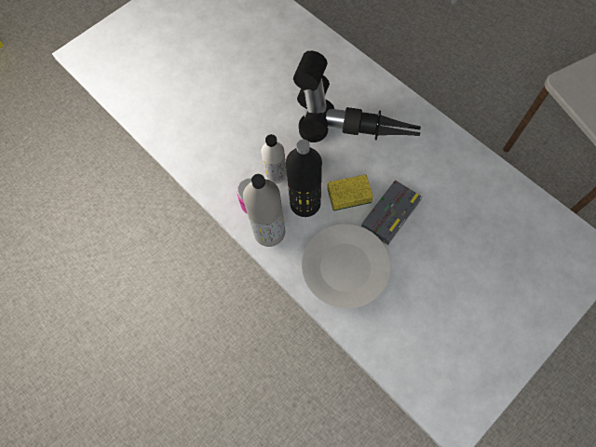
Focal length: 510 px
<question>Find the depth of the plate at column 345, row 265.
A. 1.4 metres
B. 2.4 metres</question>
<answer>A</answer>
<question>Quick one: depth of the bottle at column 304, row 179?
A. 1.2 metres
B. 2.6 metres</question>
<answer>A</answer>
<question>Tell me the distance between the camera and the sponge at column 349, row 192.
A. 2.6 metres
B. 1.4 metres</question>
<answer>B</answer>
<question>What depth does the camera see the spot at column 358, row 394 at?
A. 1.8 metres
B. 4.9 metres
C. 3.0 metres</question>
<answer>A</answer>
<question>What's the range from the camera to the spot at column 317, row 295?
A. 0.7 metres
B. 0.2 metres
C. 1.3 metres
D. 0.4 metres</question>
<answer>C</answer>
